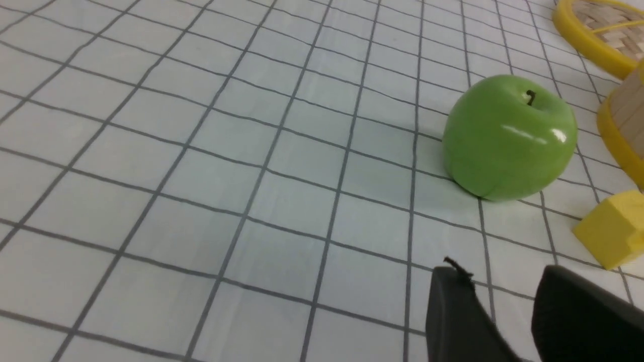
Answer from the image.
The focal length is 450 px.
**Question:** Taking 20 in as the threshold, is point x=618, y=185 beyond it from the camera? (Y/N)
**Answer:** N

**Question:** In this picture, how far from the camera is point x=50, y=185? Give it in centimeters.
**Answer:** Looks like 23.5 cm.

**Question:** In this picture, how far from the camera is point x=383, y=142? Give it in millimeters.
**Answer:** Point x=383, y=142 sits about 328 mm away.

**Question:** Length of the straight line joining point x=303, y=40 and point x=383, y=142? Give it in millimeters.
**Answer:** Estimated: 128 mm.

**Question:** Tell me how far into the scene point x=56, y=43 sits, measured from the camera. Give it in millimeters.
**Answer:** The depth is 306 mm.

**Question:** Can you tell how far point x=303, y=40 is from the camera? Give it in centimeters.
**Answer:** Roughly 39.1 cm from the viewpoint.

